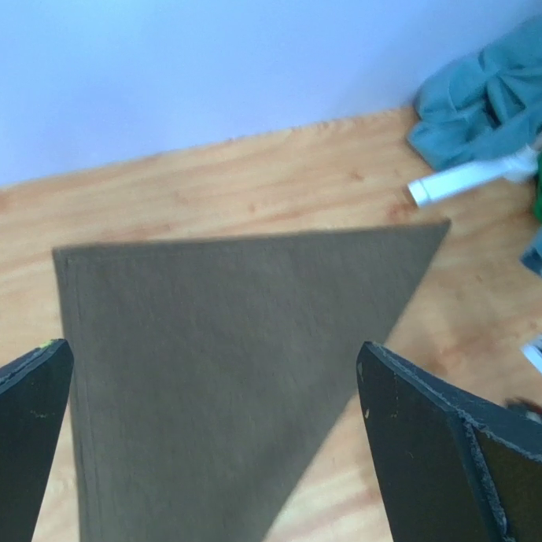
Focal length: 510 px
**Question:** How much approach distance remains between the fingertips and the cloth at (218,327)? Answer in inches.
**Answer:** 9.4 inches

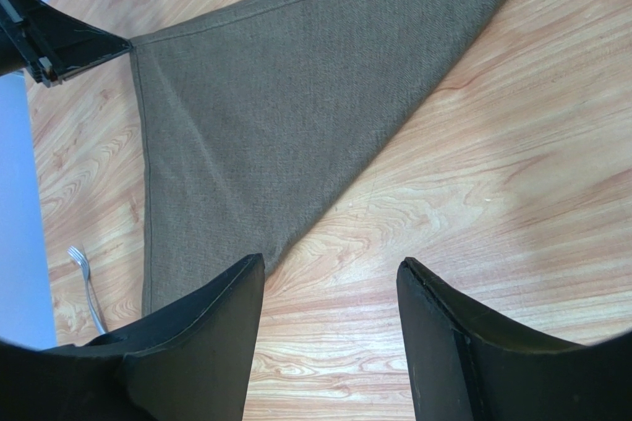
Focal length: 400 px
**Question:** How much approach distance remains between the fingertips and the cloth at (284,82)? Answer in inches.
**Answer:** 9.3 inches

